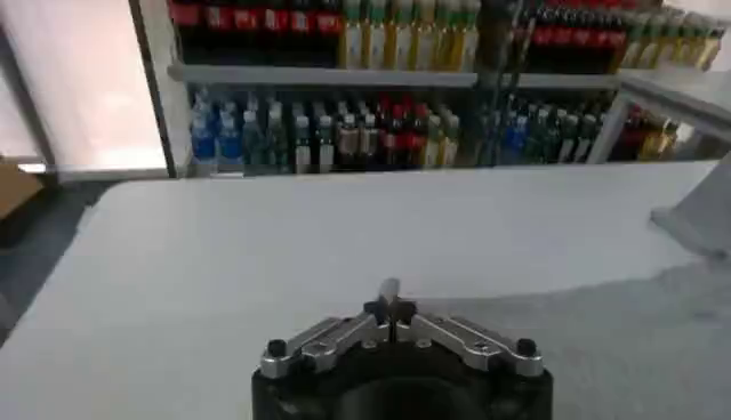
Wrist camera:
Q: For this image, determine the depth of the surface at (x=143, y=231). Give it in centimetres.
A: 31.7 centimetres.
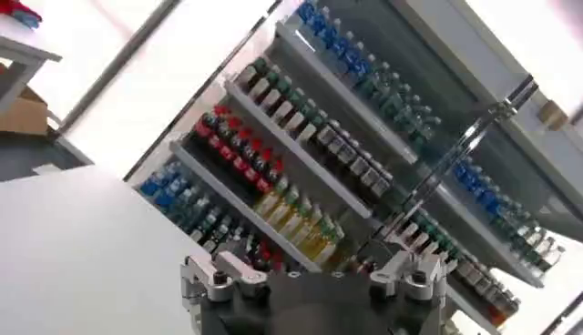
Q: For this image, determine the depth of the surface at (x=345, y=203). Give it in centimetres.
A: 173.6 centimetres.
